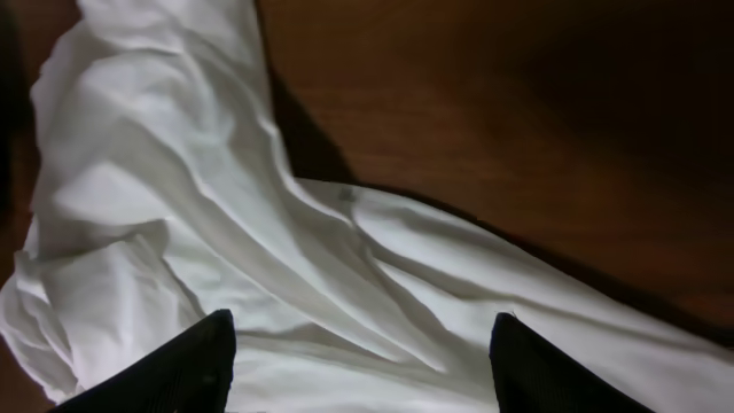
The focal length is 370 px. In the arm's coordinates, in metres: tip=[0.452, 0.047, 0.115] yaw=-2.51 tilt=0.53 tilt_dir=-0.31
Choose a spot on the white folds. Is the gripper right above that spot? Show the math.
White folds: at (229, 230)
Where the gripper would land: (435, 266)
Offset right in the image ≈ -0.140 m
Offset up in the image ≈ 0.017 m
Image right, in the arm's axes = (cos(yaw), sin(yaw)) = (cos(-2.51), sin(-2.51)) = (-0.807, -0.590)
Image up, in the arm's axes = (-sin(yaw), cos(yaw)) = (0.590, -0.807)
Move = offset right × image right + offset up × image up = -0.140 × (-0.807, -0.590) + 0.017 × (0.590, -0.807) = (0.123, 0.069) m
Goal = tip + move = (0.452, 0.047) + (0.123, 0.069) = (0.575, 0.116) m
Distance to move = √(0.123² + 0.069²) = 0.141 m
Lined up (within 0.02 m)? 0.141 ≥ 0.02, so no
